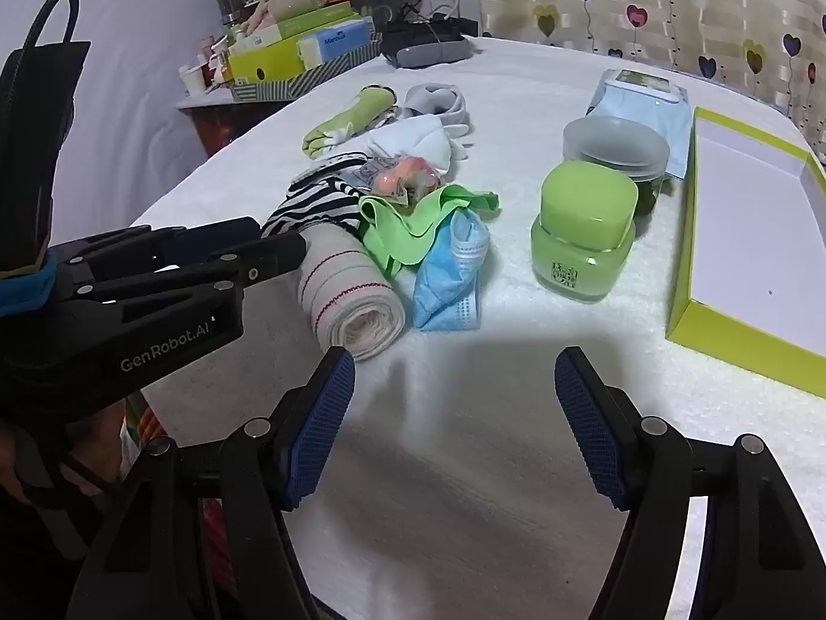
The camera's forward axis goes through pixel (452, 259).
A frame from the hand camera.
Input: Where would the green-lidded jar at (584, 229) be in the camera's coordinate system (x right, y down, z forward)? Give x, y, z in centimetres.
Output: (6.1, -1.4, 16.0)
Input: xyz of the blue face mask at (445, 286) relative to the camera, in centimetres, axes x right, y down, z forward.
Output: (-0.2, 1.2, 16.7)
